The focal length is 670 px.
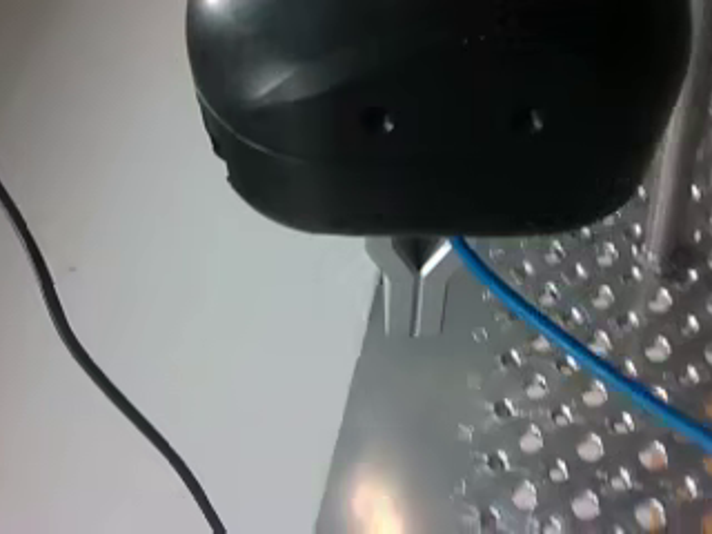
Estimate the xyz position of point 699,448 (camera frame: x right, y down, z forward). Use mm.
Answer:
(114, 60, 223)

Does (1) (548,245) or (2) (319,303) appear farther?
(2) (319,303)

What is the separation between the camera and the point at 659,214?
0.234 meters

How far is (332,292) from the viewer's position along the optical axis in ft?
1.002

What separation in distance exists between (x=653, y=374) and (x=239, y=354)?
17.2 centimetres

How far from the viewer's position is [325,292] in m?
0.307

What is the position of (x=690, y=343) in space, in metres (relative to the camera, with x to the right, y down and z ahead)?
(0.120, 0.028, 0.241)

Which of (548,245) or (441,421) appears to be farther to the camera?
(548,245)

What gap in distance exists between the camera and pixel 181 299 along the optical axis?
0.334m

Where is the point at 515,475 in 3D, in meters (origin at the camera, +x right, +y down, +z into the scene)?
(0.056, 0.073, 0.235)

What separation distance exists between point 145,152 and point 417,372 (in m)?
0.229

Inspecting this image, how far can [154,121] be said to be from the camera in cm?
41.5

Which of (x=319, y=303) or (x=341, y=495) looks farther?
(x=319, y=303)

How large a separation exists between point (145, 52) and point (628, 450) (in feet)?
1.259

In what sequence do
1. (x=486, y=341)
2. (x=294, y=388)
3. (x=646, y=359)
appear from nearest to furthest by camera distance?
1. (x=646, y=359)
2. (x=486, y=341)
3. (x=294, y=388)

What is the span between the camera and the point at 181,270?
1.127ft

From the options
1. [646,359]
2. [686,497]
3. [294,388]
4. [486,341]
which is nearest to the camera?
[686,497]

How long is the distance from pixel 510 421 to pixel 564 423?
19 millimetres

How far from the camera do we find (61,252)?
0.380 meters

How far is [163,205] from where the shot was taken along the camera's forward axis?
373 mm

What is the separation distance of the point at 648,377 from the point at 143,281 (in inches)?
9.50

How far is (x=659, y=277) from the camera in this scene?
10.13 inches

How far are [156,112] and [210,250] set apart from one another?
0.123m
